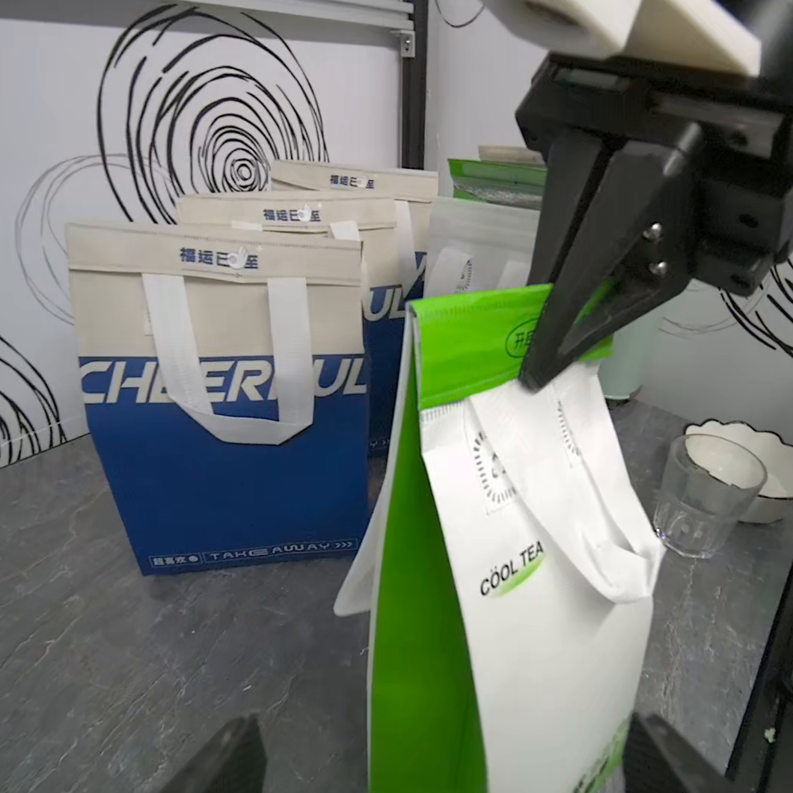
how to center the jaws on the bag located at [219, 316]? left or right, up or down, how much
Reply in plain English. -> Needs 158 millimeters left and 9 millimeters up to point at the bag located at [219, 316].
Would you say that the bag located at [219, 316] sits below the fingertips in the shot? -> No.
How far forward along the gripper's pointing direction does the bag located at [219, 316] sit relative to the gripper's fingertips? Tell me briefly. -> Approximately 298 millimeters.
